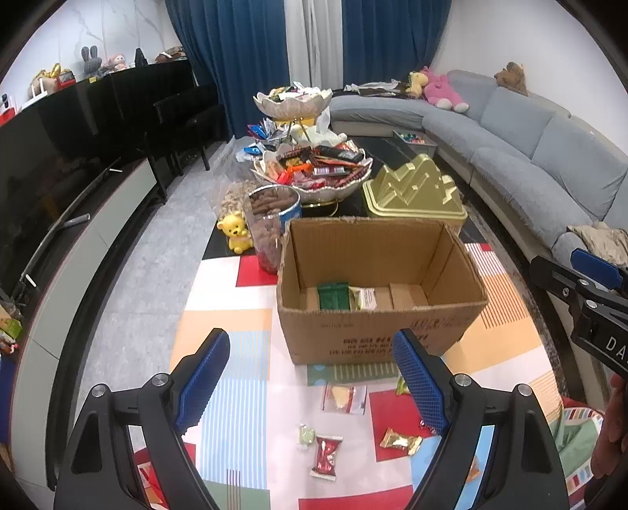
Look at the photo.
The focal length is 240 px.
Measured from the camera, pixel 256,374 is 33.0 cm away.
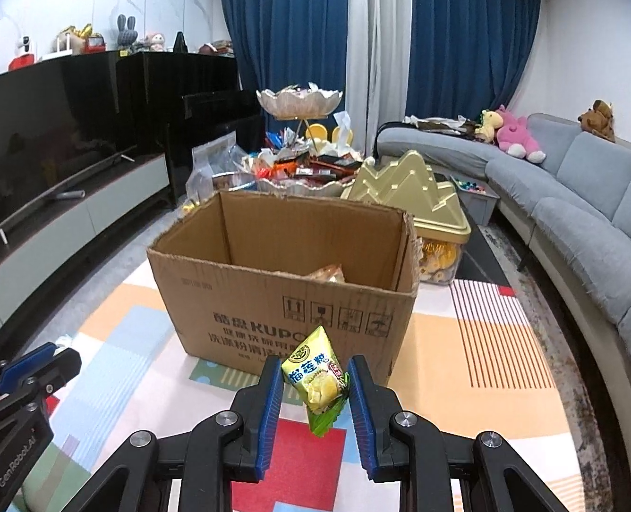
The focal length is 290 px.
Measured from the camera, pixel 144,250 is 133.4 cm away.
